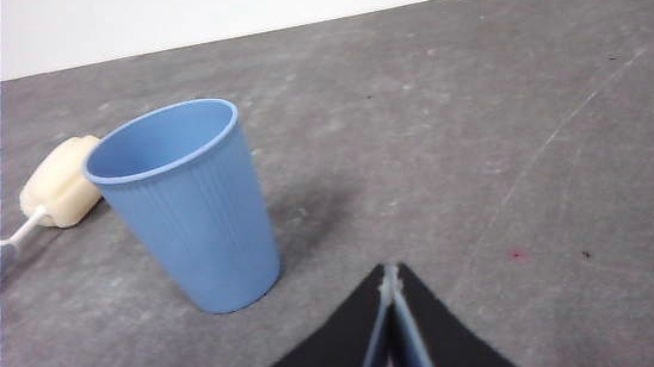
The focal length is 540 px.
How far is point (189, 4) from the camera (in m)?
0.786
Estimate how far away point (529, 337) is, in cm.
25.3
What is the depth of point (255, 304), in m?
0.315
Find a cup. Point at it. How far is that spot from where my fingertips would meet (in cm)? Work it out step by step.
Where the fingertips would meet: pixel (390, 277), depth ≈ 13.4 cm
Cup: pixel (189, 201), depth ≈ 26.4 cm
Ahead = object depth - fingertip depth = 26.4 - 13.4 = 13.0 cm
Right of the fingertips ≈ -9.9 cm
Down from the fingertips ≈ -1.2 cm
Distance = sqrt(ahead^2 + right^2 + down^2) = sqrt(13.0^2 + (-9.9)^2 + (-1.2)^2) = 16.4 cm
